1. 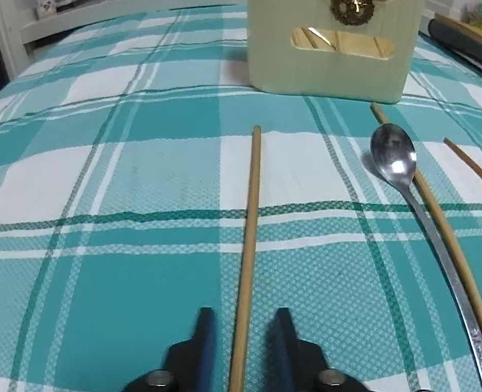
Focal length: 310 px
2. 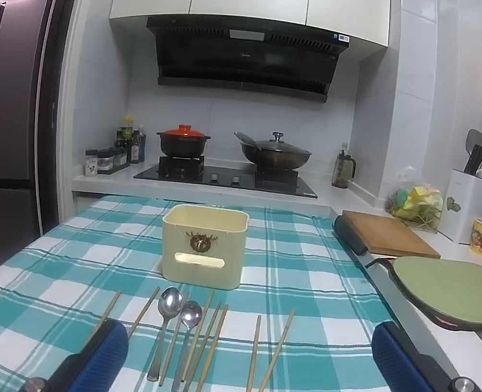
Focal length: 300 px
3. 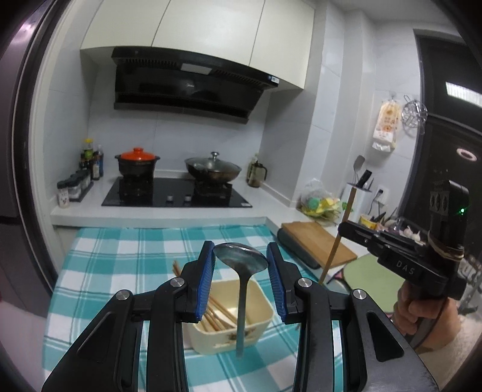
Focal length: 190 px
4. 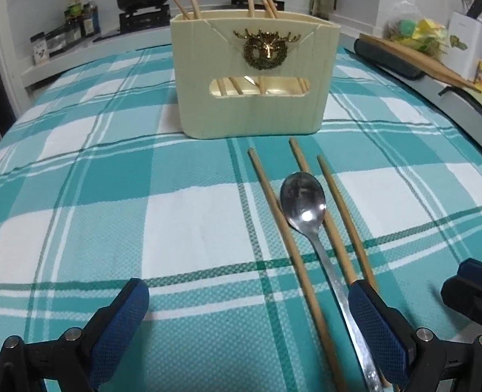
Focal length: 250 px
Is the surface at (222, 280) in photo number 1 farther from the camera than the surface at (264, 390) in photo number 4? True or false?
True.
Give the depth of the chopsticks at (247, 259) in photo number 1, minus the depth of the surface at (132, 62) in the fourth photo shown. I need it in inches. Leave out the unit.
-13.8
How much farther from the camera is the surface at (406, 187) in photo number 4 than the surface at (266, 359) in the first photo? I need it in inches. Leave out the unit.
3.9
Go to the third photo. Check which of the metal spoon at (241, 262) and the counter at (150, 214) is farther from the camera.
counter
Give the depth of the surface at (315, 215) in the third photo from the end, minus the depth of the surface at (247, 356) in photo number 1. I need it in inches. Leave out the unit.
37.4
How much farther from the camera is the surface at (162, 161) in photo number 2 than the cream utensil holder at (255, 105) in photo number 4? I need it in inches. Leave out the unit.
41.3
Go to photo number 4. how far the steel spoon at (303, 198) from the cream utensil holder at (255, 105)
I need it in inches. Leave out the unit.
4.4
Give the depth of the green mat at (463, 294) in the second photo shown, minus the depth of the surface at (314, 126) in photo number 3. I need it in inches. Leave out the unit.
-18.4
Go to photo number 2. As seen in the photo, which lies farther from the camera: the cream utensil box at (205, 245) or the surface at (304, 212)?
surface at (304, 212)
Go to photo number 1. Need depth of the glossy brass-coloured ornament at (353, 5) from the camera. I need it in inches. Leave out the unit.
8.3
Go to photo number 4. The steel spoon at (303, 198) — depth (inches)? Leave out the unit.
6.6
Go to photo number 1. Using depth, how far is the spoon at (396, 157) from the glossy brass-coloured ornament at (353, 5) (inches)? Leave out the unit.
5.3
